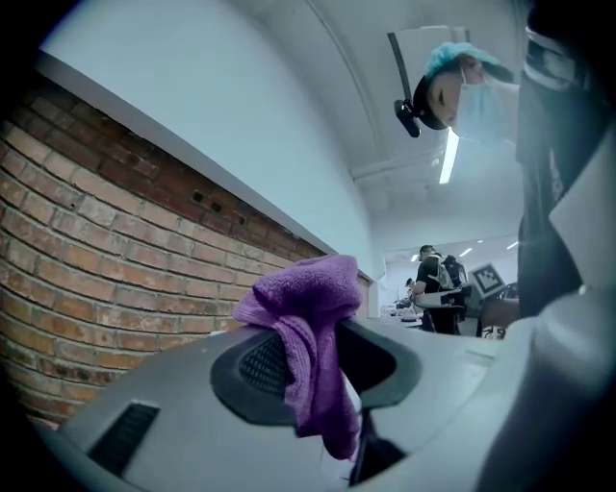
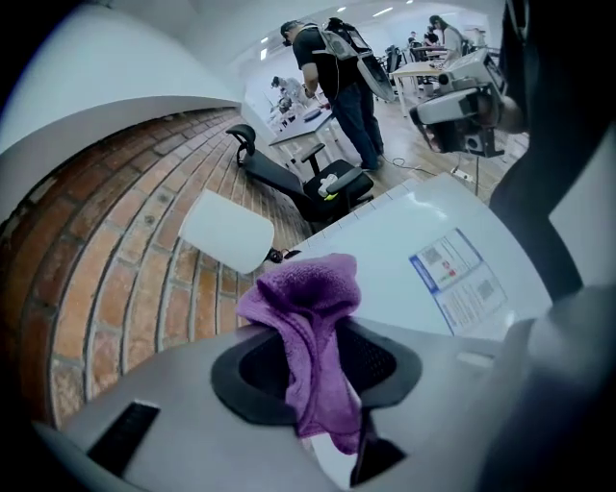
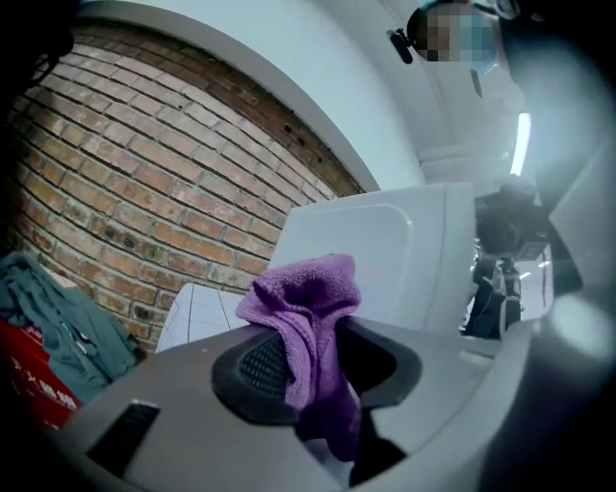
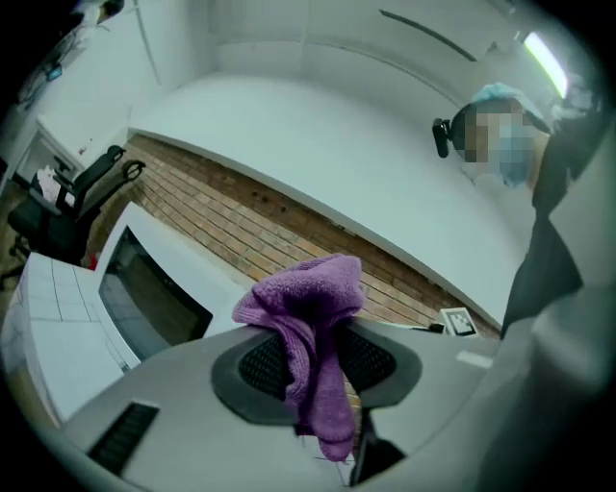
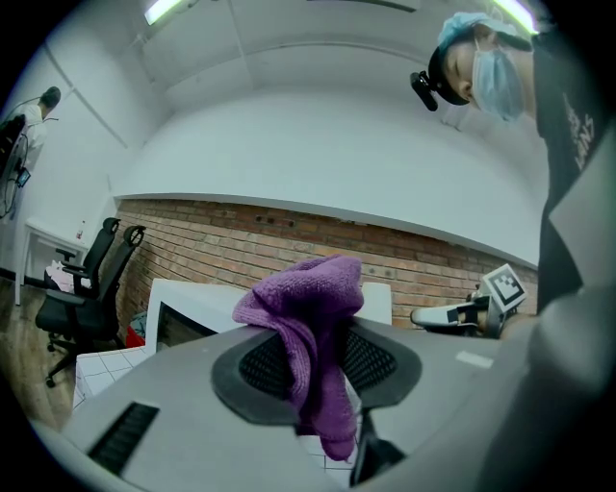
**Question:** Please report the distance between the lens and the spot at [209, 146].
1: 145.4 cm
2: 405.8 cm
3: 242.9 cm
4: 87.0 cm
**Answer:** 4

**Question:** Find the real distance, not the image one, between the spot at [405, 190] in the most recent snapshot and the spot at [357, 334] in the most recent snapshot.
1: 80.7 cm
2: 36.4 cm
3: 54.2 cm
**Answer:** 1

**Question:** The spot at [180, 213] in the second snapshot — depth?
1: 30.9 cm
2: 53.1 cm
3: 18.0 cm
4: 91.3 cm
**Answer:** 1

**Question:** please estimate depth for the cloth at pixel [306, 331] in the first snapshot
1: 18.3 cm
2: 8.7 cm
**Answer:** 2

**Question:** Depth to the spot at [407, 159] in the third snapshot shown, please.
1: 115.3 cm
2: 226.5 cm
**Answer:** 1

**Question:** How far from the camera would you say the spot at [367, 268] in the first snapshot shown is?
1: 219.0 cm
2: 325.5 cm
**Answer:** 1

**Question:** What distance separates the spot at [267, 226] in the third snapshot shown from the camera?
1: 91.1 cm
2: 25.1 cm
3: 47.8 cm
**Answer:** 3

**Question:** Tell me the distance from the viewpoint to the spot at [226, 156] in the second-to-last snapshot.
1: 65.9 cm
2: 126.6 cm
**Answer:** 1

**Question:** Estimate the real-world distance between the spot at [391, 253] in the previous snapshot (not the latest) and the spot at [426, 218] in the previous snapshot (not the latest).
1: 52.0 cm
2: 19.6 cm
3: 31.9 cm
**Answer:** 3

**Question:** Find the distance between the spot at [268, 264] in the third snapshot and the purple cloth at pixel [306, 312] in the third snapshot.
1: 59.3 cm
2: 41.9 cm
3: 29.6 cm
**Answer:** 2

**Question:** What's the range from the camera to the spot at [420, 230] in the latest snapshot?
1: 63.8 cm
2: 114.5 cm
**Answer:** 1

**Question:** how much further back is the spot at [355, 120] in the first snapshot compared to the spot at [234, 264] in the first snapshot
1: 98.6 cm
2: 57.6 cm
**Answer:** 1

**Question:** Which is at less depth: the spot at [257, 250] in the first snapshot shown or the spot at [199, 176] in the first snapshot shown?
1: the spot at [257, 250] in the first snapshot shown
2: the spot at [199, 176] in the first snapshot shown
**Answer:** 2

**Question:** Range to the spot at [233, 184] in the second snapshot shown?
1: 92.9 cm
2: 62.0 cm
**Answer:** 2

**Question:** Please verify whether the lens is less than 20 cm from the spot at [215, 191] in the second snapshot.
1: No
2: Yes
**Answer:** 1

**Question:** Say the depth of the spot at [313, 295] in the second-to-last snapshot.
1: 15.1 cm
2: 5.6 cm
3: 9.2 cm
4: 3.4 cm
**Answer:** 3

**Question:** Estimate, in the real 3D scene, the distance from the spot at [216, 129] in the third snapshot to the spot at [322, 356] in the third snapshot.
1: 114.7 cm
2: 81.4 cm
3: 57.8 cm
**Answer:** 3

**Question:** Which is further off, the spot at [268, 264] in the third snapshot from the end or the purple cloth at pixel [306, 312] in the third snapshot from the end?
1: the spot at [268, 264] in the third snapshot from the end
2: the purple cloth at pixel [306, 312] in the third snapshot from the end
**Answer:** 1

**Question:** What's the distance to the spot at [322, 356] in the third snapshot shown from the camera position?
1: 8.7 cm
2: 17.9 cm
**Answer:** 1

